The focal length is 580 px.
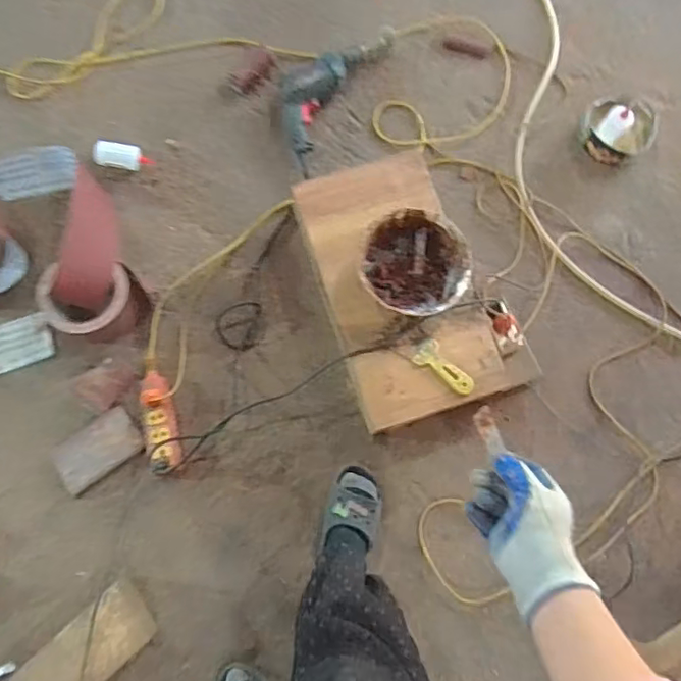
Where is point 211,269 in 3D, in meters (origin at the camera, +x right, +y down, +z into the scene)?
(-0.288, -0.158, 1.285)

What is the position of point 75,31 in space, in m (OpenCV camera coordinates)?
(-0.638, -0.746, 1.371)

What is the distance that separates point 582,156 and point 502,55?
0.30 m

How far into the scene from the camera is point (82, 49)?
4.417 feet

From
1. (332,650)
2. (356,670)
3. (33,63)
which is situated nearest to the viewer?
(356,670)

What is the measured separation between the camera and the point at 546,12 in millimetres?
1345

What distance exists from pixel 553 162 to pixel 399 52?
0.45 meters

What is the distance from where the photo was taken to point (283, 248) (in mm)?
1294

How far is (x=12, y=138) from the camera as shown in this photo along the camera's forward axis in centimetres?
129.2

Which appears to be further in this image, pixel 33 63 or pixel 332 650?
pixel 33 63

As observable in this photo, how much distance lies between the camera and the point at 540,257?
126.9 centimetres

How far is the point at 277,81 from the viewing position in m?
1.32

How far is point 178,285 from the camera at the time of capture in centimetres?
126.3

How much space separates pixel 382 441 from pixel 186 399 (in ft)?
1.38

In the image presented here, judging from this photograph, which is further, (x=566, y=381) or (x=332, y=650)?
(x=566, y=381)

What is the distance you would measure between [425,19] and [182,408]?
1078 millimetres

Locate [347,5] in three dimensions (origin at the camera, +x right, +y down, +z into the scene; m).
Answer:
(0.016, -0.850, 1.455)

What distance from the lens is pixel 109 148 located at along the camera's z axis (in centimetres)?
126.6

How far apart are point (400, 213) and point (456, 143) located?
1.153ft

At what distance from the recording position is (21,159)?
1.24 metres

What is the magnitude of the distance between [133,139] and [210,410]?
66.0cm

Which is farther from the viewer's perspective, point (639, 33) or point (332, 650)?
point (639, 33)

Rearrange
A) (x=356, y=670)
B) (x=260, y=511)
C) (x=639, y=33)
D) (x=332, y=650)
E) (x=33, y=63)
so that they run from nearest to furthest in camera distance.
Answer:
(x=356, y=670)
(x=332, y=650)
(x=260, y=511)
(x=33, y=63)
(x=639, y=33)
